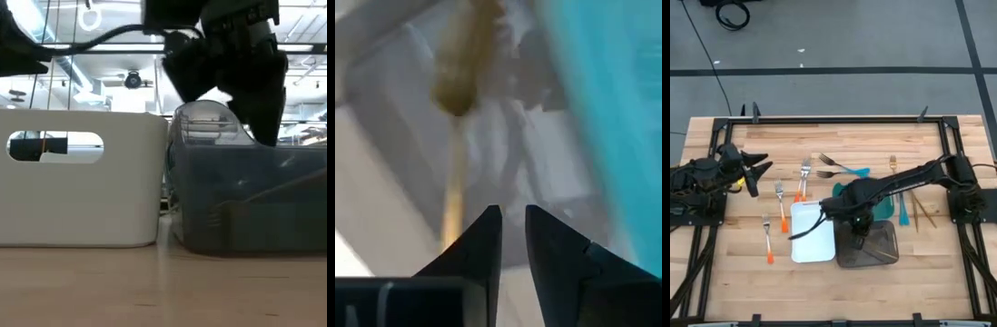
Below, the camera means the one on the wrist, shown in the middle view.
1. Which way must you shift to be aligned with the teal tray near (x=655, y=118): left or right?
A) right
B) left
A) right
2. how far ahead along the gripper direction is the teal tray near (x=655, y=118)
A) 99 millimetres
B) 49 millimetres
B) 49 millimetres
